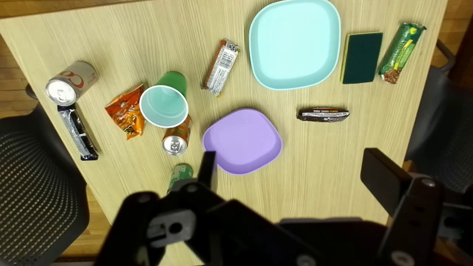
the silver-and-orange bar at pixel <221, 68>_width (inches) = 1.5
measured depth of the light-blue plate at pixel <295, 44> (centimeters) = 58.1
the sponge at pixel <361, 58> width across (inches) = 3.0
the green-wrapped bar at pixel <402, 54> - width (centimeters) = 4.7
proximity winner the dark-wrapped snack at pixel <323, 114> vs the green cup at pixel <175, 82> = green cup
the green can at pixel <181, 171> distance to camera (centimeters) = 72.1
